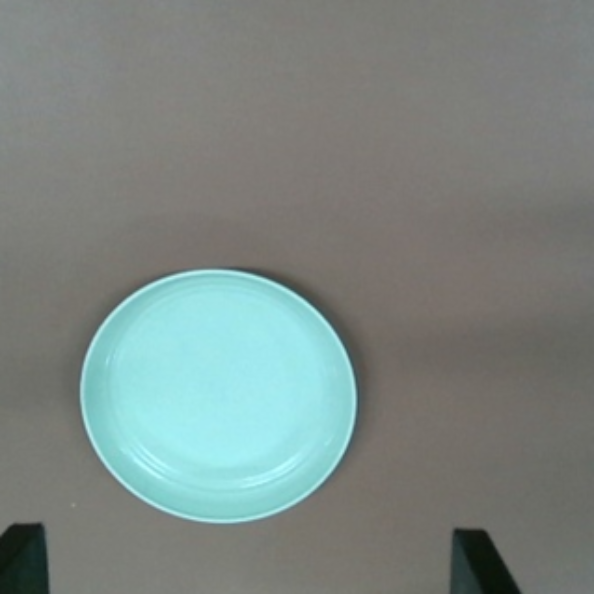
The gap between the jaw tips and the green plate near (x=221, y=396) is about 35.5cm.
